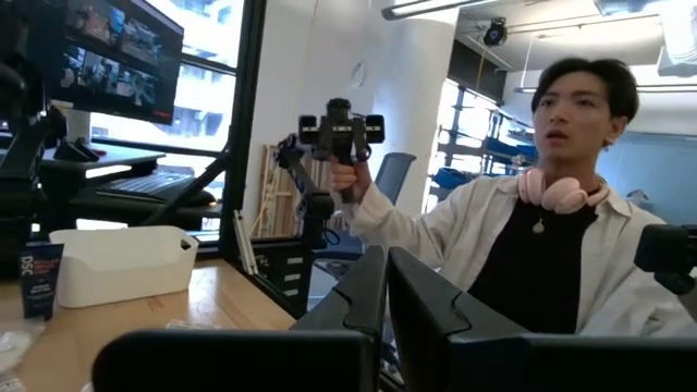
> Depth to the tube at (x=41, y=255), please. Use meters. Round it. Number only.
0.45
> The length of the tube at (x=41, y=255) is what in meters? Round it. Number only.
0.10
